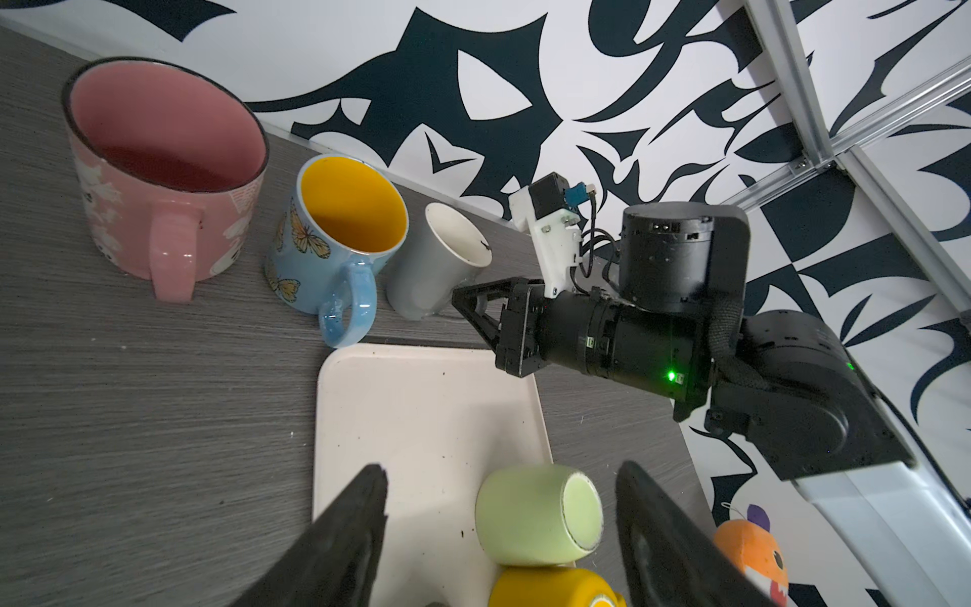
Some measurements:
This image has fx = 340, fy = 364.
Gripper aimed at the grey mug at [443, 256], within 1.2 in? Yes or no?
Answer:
No
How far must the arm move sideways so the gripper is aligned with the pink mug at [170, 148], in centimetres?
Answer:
left 22.2
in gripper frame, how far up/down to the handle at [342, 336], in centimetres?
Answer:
down 6.1
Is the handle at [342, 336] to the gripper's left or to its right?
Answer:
left
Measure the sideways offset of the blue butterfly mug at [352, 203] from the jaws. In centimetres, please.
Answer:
left 12.3
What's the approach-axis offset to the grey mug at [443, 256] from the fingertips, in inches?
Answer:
8.8
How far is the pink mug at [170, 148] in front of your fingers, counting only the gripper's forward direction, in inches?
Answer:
7.3
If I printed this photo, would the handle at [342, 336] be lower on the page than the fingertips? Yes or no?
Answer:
No
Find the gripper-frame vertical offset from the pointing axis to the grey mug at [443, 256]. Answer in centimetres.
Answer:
down 2.3
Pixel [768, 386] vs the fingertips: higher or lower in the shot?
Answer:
Higher
